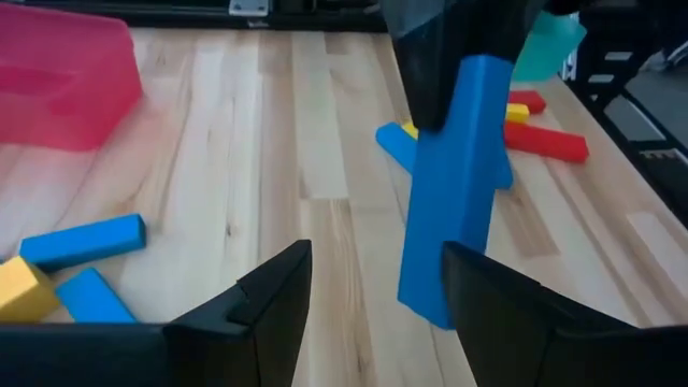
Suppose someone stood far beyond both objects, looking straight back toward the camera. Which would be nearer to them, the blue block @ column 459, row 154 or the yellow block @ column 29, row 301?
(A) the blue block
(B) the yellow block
B
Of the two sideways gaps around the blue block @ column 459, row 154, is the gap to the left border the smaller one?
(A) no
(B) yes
A
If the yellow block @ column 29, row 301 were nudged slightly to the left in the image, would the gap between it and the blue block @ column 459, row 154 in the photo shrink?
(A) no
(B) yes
A
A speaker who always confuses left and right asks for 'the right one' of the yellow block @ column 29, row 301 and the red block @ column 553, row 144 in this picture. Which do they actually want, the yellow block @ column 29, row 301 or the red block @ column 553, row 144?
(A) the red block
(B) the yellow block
B
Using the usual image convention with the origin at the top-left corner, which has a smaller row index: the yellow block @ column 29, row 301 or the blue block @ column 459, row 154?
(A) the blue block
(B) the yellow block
A
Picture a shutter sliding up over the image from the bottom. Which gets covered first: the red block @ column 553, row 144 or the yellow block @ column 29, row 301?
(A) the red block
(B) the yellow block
B
